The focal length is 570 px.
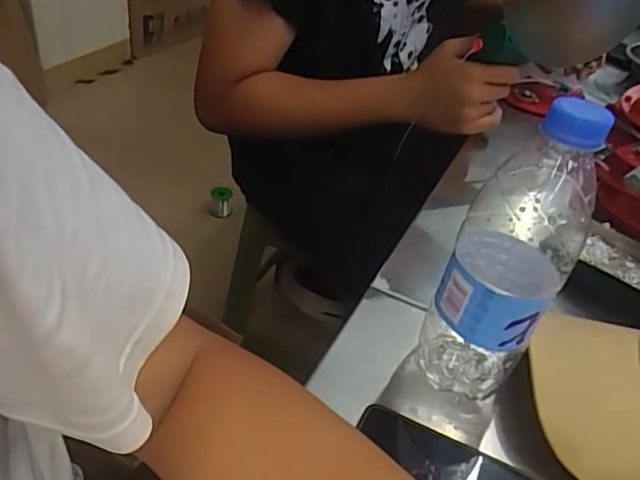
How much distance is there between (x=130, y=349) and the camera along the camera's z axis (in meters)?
0.28

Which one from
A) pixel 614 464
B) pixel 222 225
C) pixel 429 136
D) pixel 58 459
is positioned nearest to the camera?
pixel 614 464

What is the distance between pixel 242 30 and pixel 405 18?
0.21m

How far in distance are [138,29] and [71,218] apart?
2166 millimetres

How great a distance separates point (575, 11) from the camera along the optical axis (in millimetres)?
1052

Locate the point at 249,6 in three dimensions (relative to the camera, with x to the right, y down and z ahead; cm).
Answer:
(-8.7, -28.6, 69.2)

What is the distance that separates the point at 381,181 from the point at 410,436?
46.7cm

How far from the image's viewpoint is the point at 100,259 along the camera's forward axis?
9.72 inches

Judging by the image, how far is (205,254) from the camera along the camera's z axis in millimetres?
1752

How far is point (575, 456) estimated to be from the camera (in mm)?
372

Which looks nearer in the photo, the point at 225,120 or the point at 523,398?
the point at 523,398

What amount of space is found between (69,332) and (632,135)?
0.65m

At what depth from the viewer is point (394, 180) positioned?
78.3 cm

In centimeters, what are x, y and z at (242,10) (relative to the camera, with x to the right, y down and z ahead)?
(-9.6, -28.4, 69.8)

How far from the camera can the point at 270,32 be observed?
721mm

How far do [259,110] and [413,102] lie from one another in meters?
0.21

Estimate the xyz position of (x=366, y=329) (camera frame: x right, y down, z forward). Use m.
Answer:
(0.036, 0.070, 0.452)

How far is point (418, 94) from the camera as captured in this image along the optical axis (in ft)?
2.21

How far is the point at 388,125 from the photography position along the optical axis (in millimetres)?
723

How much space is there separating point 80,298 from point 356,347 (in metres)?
0.25

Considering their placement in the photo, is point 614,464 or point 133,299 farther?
point 614,464

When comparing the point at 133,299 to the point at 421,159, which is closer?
the point at 133,299

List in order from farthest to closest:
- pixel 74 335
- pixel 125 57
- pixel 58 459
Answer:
pixel 125 57 > pixel 58 459 > pixel 74 335
